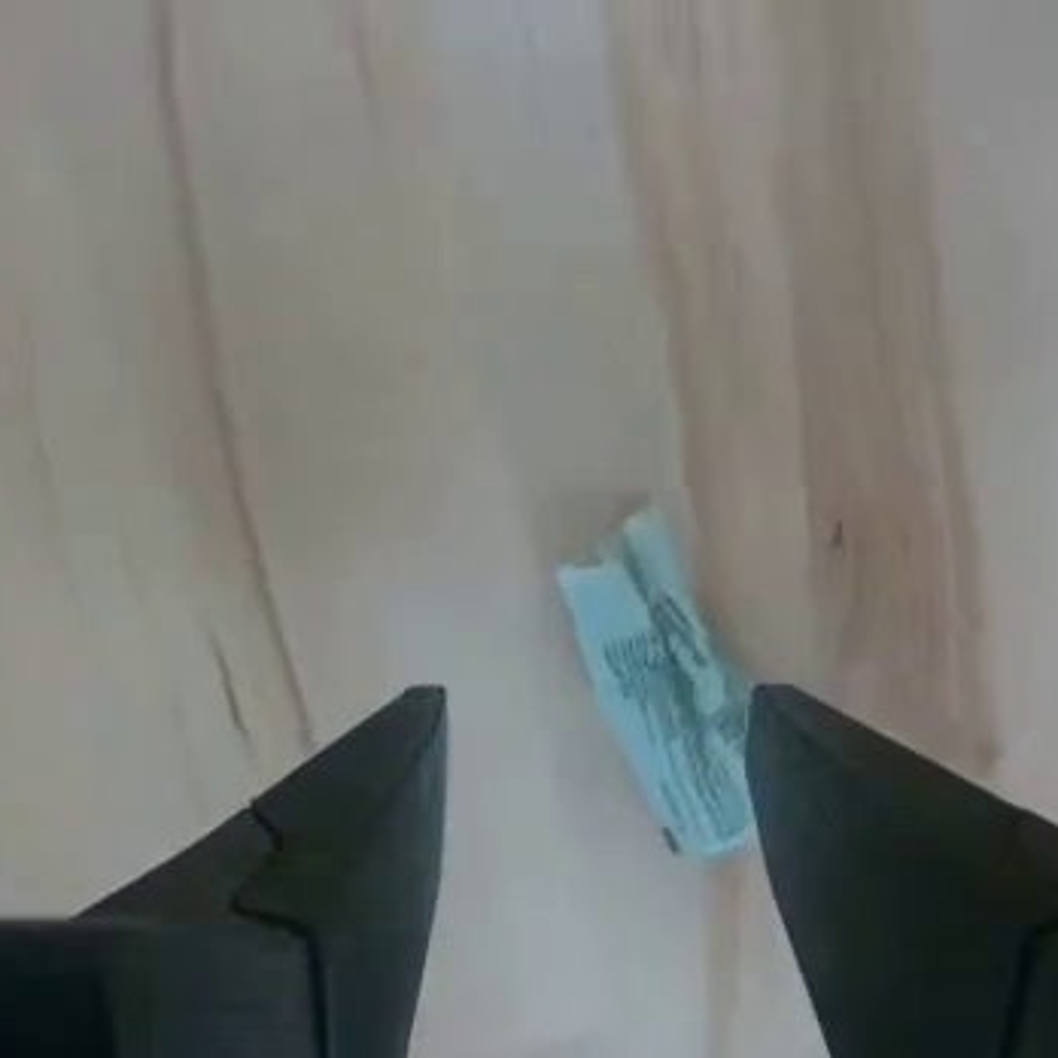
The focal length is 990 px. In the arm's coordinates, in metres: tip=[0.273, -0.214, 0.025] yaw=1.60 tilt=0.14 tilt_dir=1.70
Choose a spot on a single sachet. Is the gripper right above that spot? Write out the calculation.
Single sachet: at (655, 715)
Where the gripper would land: (540, 597)
Offset right in the image ~ 0.017 m
Offset up in the image ~ -0.016 m
Image right, in the arm's axes = (cos(yaw), sin(yaw)) = (cos(1.60), sin(1.60)) = (-0.029, 1.000)
Image up, in the arm's axes = (-sin(yaw), cos(yaw)) = (-1.000, -0.029)
Move = offset right * image right + offset up * image up = 0.017 * (-0.029, 1.000) + (-0.016) * (-1.000, -0.029) = (0.016, 0.017) m
Target = tip + move = (0.273, -0.214) + (0.016, 0.017) = (0.289, -0.197) m
Distance to move = sqrt(0.016**2 + 0.017**2) = 0.023 m
Lined up (within 0.02 m)? 0.023 >= 0.02, so no
